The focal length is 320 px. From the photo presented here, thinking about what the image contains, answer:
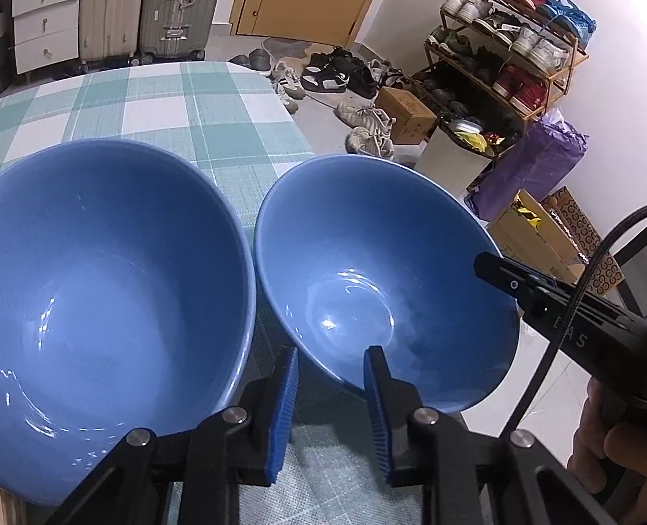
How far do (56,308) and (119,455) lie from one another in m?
0.184

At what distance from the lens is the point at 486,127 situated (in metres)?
1.481

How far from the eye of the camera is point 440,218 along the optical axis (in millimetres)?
243

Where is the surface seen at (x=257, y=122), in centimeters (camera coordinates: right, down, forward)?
(-9.0, -19.0, 39.5)

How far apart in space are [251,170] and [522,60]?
1596 mm

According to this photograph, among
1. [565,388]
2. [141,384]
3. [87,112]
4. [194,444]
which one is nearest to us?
[194,444]

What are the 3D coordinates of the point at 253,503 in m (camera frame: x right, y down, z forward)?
(-0.051, 0.171, 0.174)

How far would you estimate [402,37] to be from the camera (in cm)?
203.9

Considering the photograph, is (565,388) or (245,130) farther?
(565,388)

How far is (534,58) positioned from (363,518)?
174.4 centimetres

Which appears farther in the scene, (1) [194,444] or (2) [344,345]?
(2) [344,345]

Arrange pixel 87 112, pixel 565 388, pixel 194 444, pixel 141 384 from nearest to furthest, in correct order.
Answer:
1. pixel 194 444
2. pixel 141 384
3. pixel 87 112
4. pixel 565 388

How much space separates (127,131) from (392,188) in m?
0.320

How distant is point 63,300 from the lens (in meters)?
0.178

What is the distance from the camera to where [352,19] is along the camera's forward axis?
7.137 feet

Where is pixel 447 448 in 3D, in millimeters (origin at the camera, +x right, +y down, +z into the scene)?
(30, 45, 64)

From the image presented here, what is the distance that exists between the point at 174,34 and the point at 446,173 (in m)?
1.649

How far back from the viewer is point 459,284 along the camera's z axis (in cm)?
23.3

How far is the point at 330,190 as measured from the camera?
235 millimetres

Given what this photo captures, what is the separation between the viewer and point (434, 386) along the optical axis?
19.2 centimetres

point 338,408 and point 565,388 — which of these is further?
point 565,388

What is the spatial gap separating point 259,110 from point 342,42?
2.659m

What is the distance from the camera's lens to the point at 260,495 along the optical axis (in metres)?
0.180
